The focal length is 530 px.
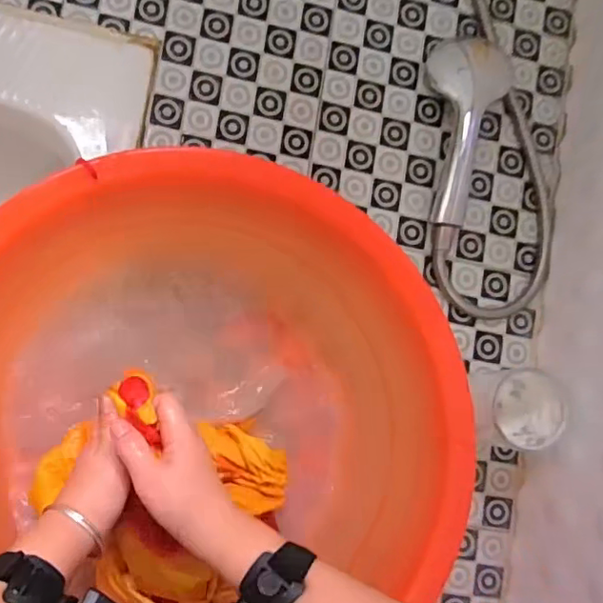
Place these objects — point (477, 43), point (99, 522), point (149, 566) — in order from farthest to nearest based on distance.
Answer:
point (477, 43) → point (149, 566) → point (99, 522)

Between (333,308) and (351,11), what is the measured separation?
1.152 feet

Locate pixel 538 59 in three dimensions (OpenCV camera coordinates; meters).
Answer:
(0.254, -0.267, 0.724)

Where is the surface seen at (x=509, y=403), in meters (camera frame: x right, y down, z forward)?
(0.209, 0.117, 0.618)

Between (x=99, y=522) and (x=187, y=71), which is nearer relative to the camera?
(x=99, y=522)

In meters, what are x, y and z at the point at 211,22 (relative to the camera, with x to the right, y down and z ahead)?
(-0.109, -0.298, 0.612)

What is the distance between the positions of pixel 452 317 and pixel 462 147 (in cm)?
18.2

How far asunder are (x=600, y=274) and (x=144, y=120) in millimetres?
486

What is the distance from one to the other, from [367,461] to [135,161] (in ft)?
1.156

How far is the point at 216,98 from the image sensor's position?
59.8cm

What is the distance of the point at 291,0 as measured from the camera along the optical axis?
0.646 m

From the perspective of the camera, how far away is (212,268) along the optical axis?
20.53 inches

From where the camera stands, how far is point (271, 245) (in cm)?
52.3

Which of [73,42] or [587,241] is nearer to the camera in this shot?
[73,42]

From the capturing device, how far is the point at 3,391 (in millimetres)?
429

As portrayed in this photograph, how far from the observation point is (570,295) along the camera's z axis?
2.066ft

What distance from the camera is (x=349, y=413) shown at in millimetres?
552

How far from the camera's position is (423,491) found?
1.610 feet

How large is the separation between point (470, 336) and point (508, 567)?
250 millimetres

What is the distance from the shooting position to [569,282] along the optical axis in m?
0.637

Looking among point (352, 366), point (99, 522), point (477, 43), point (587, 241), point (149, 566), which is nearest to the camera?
point (99, 522)

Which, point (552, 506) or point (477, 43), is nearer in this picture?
point (552, 506)

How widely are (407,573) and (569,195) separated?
44.8cm
